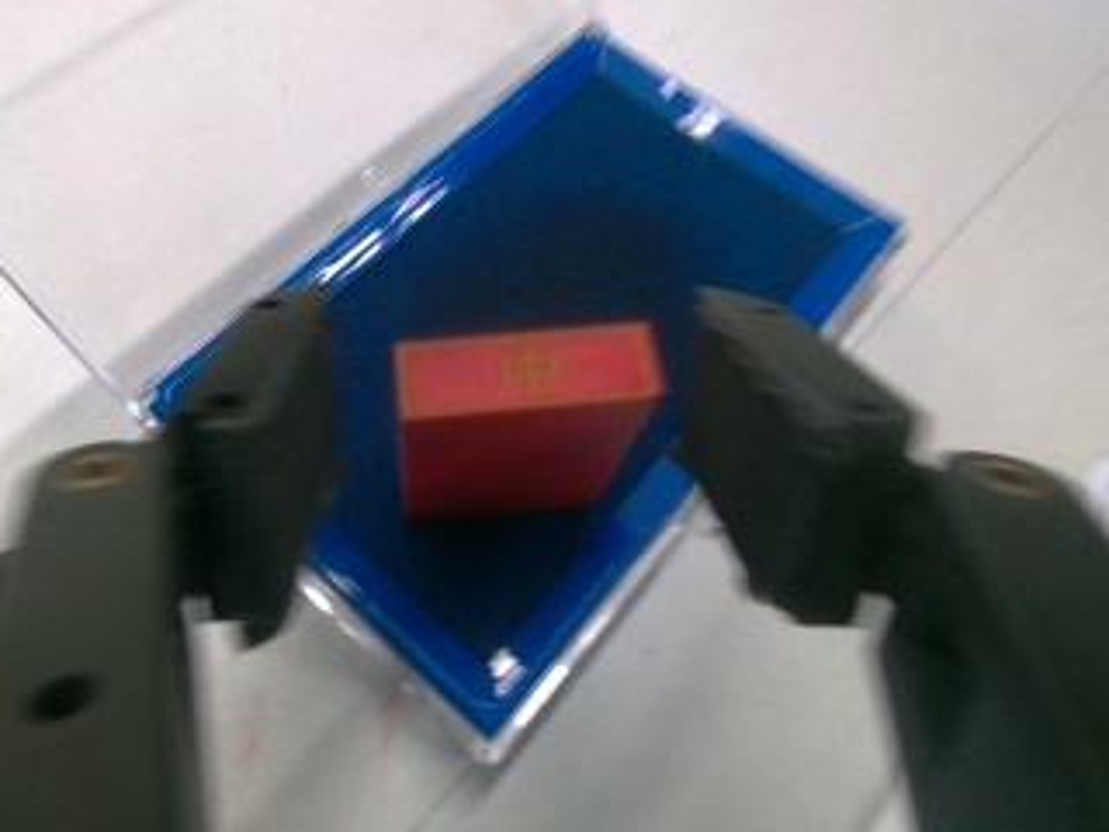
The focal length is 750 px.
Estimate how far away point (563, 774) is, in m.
0.125
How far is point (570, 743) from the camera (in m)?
0.127
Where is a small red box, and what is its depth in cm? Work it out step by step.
Position in the image: (525, 410)
Edge pixels: (401, 429), (653, 410)
Apparent size = sqrt((653 - 401)^2 + (429 - 410)^2) = 253 px
True size ≈ 3.3 cm
Distance = focal length * true size / apparent size = 750 * 3.3 / 253 = 9.8 cm
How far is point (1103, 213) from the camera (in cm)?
18.0
